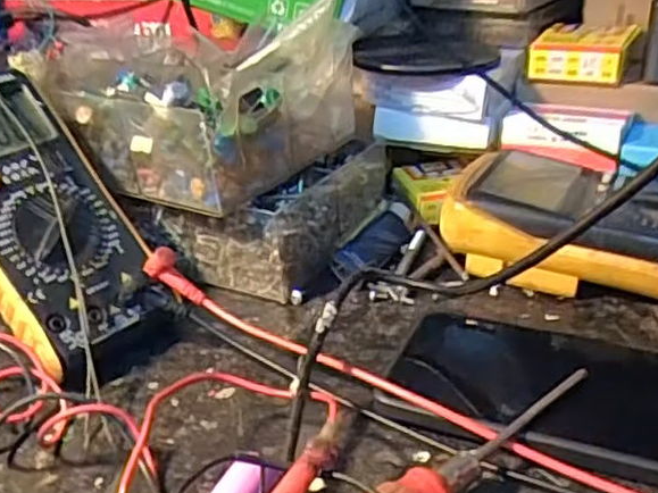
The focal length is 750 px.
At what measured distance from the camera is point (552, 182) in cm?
46.8

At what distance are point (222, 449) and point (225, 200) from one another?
0.135m

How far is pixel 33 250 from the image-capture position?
14.33 inches

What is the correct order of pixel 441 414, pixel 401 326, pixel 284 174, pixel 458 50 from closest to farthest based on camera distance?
1. pixel 441 414
2. pixel 401 326
3. pixel 284 174
4. pixel 458 50

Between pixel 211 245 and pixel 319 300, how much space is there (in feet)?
0.231

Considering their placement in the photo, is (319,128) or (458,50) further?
(458,50)

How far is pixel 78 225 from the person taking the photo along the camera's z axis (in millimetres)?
386

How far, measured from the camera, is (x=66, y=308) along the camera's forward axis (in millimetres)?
359

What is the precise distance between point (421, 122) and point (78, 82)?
232 millimetres

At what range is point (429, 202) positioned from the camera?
482 millimetres

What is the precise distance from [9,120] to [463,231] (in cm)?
24.9

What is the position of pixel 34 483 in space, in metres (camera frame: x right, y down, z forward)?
(-0.122, 0.098, 0.300)

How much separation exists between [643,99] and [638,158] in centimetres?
4.8

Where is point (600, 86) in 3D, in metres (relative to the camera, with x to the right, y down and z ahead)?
(0.164, -0.096, 0.477)

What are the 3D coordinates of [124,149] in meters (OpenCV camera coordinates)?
(-0.113, -0.054, 0.413)

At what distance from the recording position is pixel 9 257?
1.172 ft

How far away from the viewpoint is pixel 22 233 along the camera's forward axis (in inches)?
14.40

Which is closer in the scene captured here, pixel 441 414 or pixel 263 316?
pixel 441 414

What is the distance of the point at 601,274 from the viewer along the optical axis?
14.98 inches

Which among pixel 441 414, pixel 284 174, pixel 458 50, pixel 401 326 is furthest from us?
pixel 458 50

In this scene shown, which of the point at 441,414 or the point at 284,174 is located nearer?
the point at 441,414

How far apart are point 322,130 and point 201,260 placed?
0.105 metres

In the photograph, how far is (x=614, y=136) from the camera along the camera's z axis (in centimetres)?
45.2
